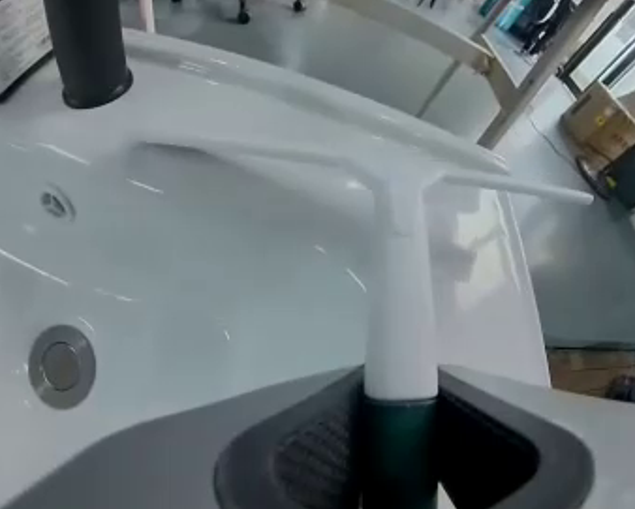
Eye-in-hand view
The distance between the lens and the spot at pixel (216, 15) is 102.5 centimetres.
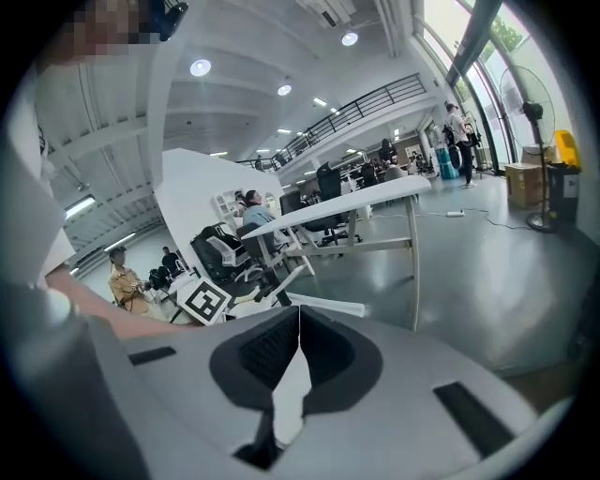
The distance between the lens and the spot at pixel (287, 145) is 599.8 centimetres.
